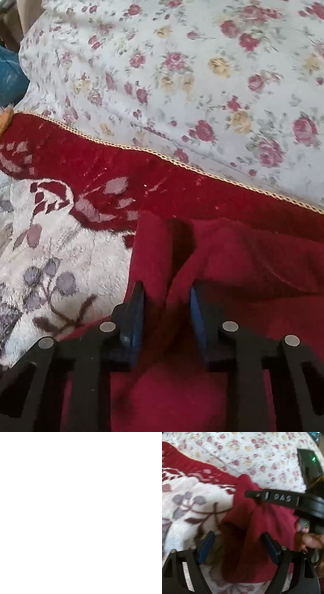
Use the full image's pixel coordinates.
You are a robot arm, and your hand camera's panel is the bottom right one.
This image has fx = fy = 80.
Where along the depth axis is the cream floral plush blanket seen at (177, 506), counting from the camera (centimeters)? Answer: Around 10.5 centimeters
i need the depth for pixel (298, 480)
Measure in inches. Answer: Around 12.7 inches
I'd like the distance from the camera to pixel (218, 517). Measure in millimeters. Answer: Around 138 millimeters
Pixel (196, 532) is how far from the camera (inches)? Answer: Around 4.2 inches
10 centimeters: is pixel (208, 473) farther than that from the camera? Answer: Yes
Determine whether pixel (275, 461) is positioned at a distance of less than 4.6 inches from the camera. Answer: No
